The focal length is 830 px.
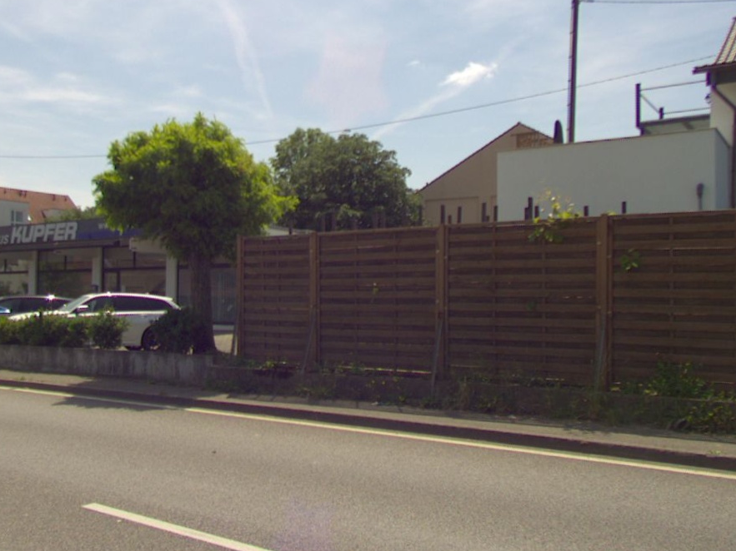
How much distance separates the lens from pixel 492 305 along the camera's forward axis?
395 inches

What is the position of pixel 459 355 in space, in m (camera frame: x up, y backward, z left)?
(-0.93, -10.21, -1.05)

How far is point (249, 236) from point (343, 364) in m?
3.50

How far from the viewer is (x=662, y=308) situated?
9138 mm

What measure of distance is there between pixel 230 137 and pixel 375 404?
18.8 feet

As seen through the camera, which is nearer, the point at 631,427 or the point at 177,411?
the point at 631,427

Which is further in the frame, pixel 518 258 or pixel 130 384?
pixel 130 384

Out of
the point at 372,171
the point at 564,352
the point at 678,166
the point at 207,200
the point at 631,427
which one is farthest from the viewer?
the point at 372,171

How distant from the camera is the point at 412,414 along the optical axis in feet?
31.3

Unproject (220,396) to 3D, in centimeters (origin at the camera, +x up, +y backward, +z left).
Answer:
(-161, -1115, 201)

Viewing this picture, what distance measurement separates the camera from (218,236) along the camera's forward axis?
13308 millimetres

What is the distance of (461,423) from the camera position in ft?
29.1

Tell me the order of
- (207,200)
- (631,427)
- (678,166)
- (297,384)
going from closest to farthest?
(631,427) < (297,384) < (207,200) < (678,166)

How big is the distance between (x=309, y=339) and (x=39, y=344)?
21.5 ft

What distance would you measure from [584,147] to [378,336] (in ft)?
40.2

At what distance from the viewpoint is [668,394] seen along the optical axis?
893 centimetres

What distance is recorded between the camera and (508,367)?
988cm

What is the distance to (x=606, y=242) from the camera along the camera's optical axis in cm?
939

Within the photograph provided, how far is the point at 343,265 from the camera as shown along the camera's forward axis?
11090 millimetres

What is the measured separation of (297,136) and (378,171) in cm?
2538

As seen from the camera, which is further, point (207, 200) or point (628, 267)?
point (207, 200)

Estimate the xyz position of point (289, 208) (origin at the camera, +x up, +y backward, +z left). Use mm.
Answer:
(1088, -13811, 1319)

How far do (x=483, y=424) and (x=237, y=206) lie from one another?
603 centimetres
